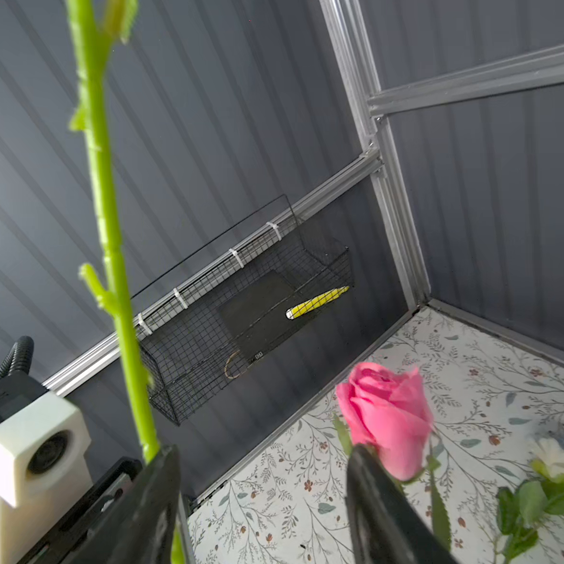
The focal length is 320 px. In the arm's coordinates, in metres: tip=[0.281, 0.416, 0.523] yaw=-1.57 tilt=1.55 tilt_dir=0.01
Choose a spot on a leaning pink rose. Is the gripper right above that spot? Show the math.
Leaning pink rose: pixel (386, 417)
Going straight down, the gripper lands: below the image
Error right in the image ≈ 0.039 m
Error up in the image ≈ 0.057 m
Image right, in the arm's axes = (cos(yaw), sin(yaw)) = (cos(-1.57), sin(-1.57)) = (0.001, -1.000)
Image up, in the arm's axes = (-sin(yaw), cos(yaw)) = (1.000, 0.001)
Move = error right × image right + error up × image up = 0.039 × (0.001, -1.000) + 0.057 × (1.000, 0.001) = (0.057, -0.039) m
New position = tip + move = (0.281, 0.416) + (0.057, -0.039) = (0.338, 0.377) m
Length of the move = √(0.057² + (-0.039)²) = 0.069 m
Lined up (within 0.02 m)? 0.069 ≥ 0.02, so no
